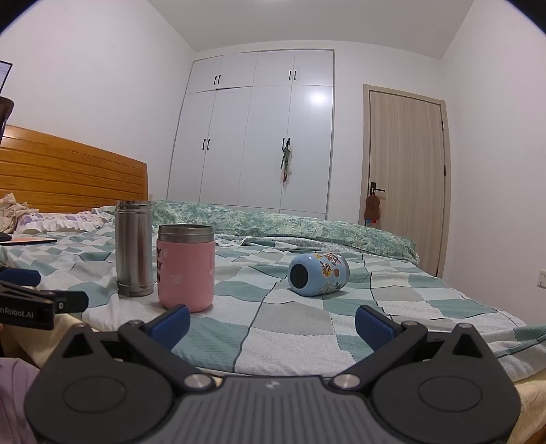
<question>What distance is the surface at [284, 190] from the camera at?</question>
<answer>around 233 centimetres</answer>
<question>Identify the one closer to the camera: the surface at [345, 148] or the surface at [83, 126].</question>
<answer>the surface at [83, 126]</answer>
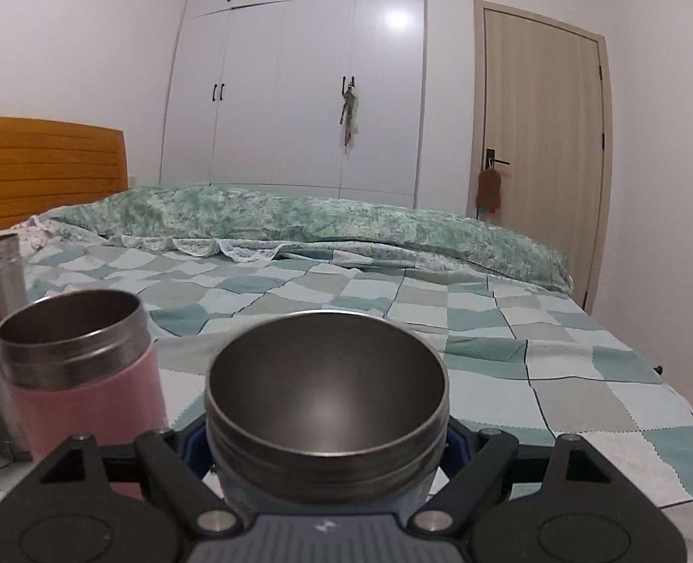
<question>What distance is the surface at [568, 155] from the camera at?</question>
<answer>around 183 centimetres</answer>
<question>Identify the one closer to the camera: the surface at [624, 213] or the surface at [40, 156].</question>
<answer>the surface at [40, 156]</answer>
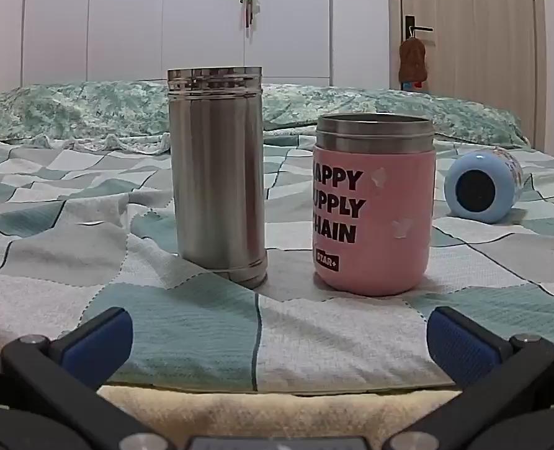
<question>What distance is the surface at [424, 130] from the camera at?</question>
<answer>around 26 centimetres</answer>
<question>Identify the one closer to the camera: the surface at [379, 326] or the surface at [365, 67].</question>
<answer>the surface at [379, 326]</answer>
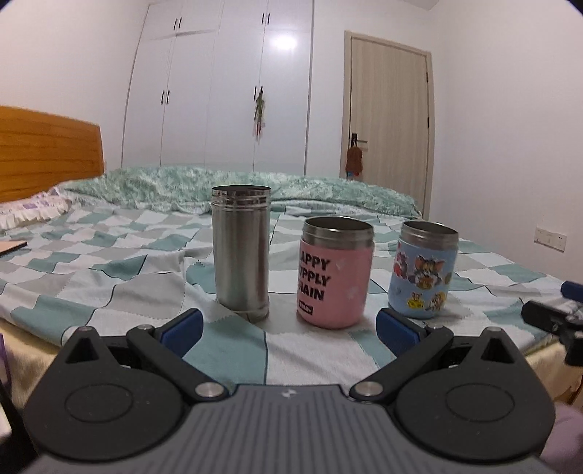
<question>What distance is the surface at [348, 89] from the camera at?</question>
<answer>around 209 centimetres</answer>
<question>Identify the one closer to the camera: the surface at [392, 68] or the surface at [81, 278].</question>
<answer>the surface at [81, 278]</answer>
